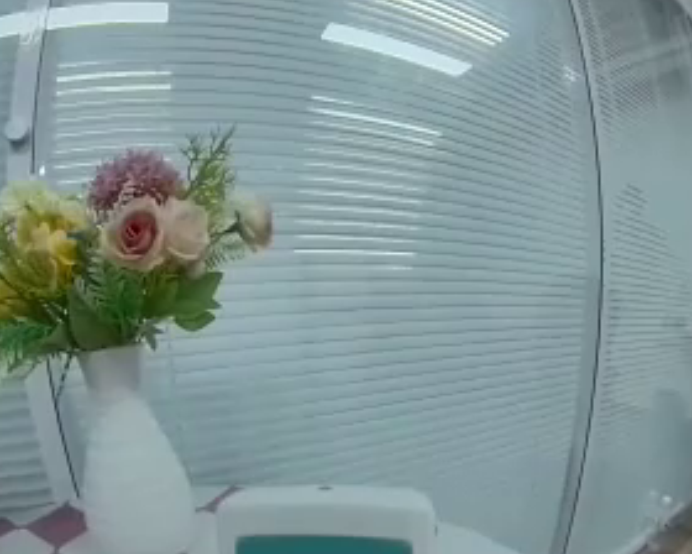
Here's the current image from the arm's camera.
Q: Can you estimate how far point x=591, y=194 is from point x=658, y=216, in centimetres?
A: 35.6
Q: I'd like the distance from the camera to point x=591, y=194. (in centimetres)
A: 79.6
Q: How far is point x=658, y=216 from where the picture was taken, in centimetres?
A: 93.1
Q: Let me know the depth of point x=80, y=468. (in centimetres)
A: 36.8
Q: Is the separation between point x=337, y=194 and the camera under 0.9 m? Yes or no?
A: Yes
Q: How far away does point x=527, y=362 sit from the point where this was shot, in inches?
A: 27.4
